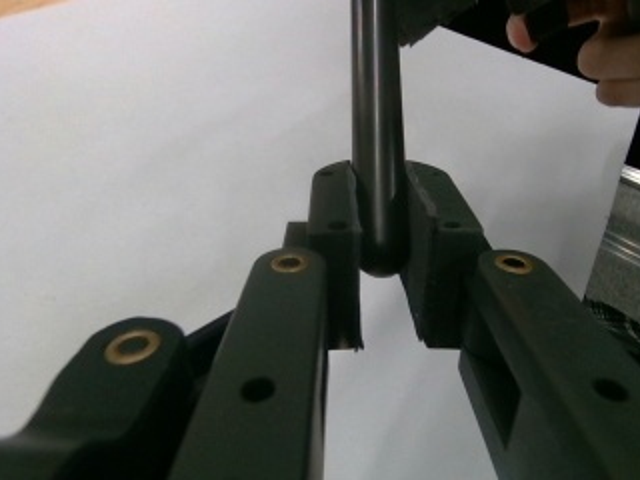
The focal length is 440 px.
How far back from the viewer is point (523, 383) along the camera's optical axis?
0.059 metres

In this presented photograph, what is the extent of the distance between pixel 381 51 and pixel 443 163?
0.220m

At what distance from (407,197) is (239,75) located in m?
0.300

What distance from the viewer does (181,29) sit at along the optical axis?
1.354ft

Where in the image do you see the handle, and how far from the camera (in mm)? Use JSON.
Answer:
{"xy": [375, 103], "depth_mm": 108}

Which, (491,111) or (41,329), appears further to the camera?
(491,111)

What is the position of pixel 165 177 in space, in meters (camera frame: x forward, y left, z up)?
(0.280, 0.097, 0.040)

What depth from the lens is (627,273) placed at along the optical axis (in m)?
1.172

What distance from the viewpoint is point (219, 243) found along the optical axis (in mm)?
249

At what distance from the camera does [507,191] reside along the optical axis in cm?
30.1

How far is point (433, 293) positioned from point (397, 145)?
4.1 centimetres

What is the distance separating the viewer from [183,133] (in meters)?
0.311

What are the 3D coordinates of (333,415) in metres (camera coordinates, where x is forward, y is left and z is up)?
(0.190, -0.006, -0.077)

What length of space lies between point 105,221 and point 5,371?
0.295 feet

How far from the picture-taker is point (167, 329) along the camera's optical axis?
0.066 metres

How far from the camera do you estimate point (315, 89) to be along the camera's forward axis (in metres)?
0.365

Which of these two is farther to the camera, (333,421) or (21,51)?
(21,51)

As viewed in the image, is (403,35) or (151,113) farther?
(151,113)
